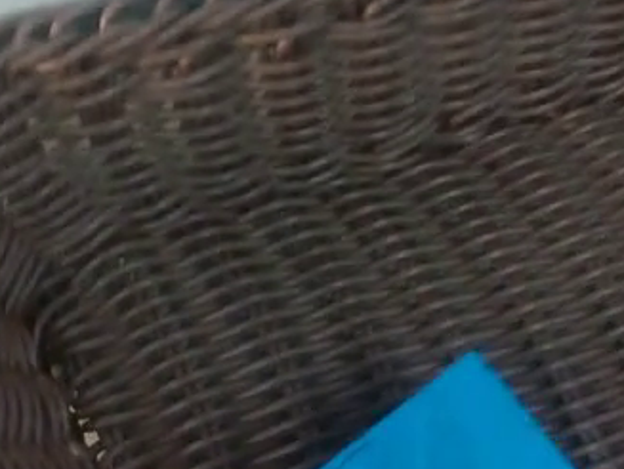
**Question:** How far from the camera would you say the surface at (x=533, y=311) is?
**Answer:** 30.3 cm

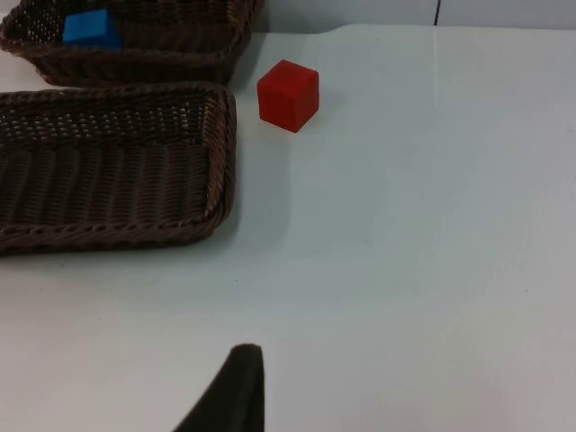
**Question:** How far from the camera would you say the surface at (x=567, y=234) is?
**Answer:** 48.5 cm

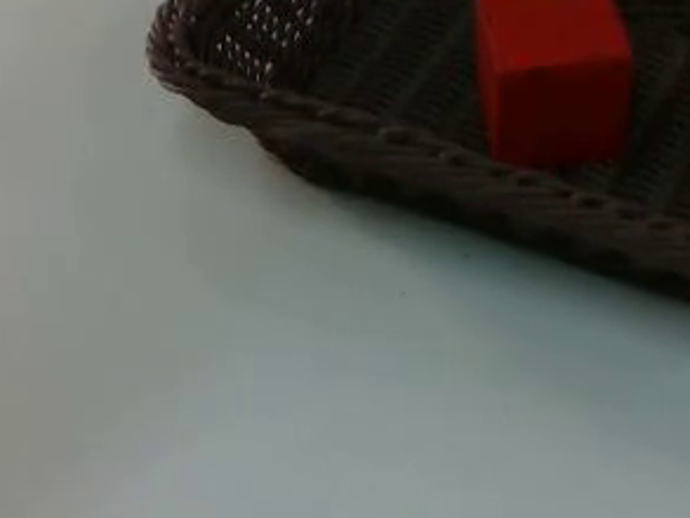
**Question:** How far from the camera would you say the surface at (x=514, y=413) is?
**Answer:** 48.0 cm

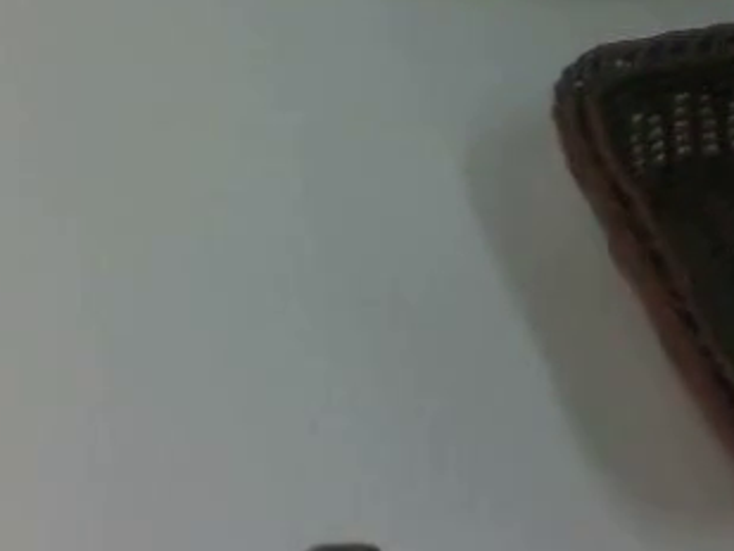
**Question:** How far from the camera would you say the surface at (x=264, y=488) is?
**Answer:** 46.5 cm

